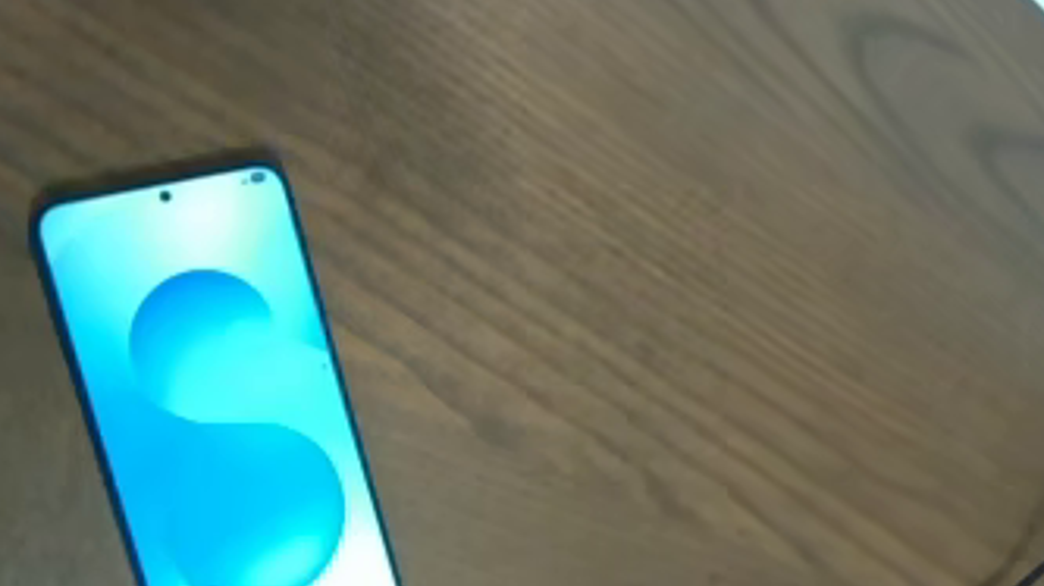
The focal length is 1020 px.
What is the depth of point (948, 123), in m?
0.527
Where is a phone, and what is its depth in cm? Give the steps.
Position in the image: (174, 264)
Edge pixels: (104, 468), (343, 394)
Apparent size = √((343 - 104)² + (468 - 394)²) = 250 px
Actual size ≈ 7.3 cm
Depth = focal length × actual size / apparent size = 1020 × 7.3 / 250 = 29.8 cm
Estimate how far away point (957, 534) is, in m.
0.509
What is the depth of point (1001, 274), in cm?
54.4
